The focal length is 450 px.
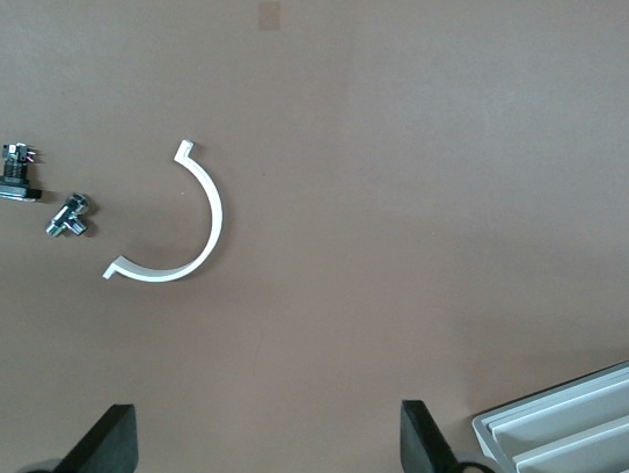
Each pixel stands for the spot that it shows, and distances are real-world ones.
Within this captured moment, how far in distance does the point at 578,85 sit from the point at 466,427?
45.4 cm

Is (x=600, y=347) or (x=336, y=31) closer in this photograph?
(x=336, y=31)

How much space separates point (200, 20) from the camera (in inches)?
19.70

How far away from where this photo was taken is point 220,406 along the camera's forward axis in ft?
1.968

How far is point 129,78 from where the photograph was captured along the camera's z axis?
1.676ft

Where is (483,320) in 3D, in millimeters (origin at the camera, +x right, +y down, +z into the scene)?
(218, 108, 583)

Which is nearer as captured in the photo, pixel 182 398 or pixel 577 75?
pixel 577 75

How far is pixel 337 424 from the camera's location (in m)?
0.610

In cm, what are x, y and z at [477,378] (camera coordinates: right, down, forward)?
(21.7, 18.9, 60.0)

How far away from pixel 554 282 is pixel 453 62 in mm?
300

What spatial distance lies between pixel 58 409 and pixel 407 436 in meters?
0.617

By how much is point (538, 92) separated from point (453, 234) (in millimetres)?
189

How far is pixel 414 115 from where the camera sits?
20.81 inches

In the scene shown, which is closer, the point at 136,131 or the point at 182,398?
the point at 136,131

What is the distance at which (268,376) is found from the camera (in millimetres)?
593

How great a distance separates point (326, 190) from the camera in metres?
0.544

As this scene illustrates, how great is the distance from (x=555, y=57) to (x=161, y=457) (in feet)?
2.345

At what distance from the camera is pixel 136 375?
0.587 metres

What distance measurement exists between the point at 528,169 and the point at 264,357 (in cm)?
40.3

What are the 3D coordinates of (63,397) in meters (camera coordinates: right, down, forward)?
(-0.342, 0.218, 0.592)

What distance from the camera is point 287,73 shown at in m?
0.515
